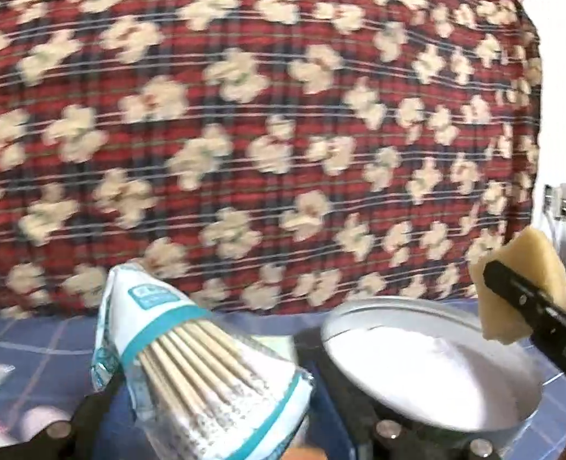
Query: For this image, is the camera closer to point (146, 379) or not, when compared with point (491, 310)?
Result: Yep
